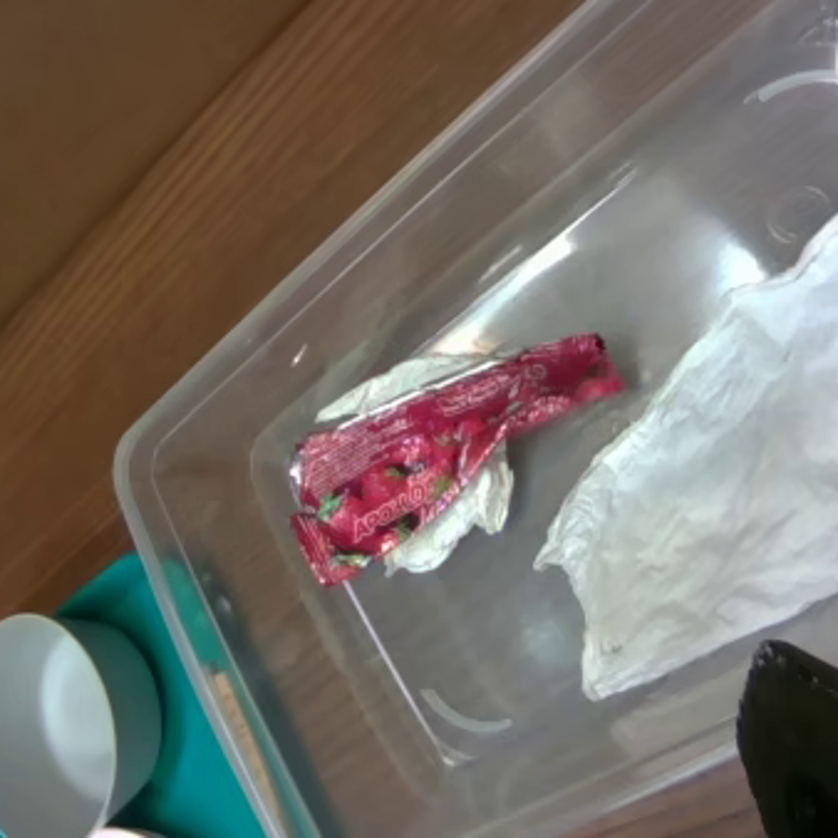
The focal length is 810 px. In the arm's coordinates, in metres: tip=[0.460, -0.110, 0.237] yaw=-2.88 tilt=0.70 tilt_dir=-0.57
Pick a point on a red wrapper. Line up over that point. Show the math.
Red wrapper: pixel (385, 467)
Spot straight below the gripper: (664, 524)
Offset right in the image ≈ -0.098 m
Offset up in the image ≈ 0.019 m
Image right, in the arm's axes = (cos(yaw), sin(yaw)) = (cos(-2.88), sin(-2.88)) = (-0.966, -0.259)
Image up, in the arm's axes = (-sin(yaw), cos(yaw)) = (0.259, -0.966)
Move = offset right · image right + offset up · image up = -0.098 · (-0.966, -0.259) + 0.019 · (0.259, -0.966) = (0.100, 0.007) m
New position = tip + move = (0.460, -0.110) + (0.100, 0.007) = (0.560, -0.103) m
Length of the move = √(0.100² + 0.007²) = 0.100 m
Lined up before the move (within 0.02 m)? 0.100 ≥ 0.02, so no
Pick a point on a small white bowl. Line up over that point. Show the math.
Small white bowl: pixel (65, 749)
Spot straight below the gripper: (664, 524)
Offset right in the image ≈ -0.327 m
Offset up in the image ≈ -0.147 m
Image right, in the arm's axes = (cos(yaw), sin(yaw)) = (cos(-2.88), sin(-2.88)) = (-0.966, -0.259)
Image up, in the arm's axes = (-sin(yaw), cos(yaw)) = (0.259, -0.966)
Move = offset right · image right + offset up · image up = -0.327 · (-0.966, -0.259) + (-0.147) · (0.259, -0.966) = (0.278, 0.227) m
New position = tip + move = (0.460, -0.110) + (0.278, 0.227) = (0.738, 0.117) m
Length of the move = √(0.278² + 0.227²) = 0.359 m
Lined up before the move (within 0.02 m)? 0.359 ≥ 0.02, so no
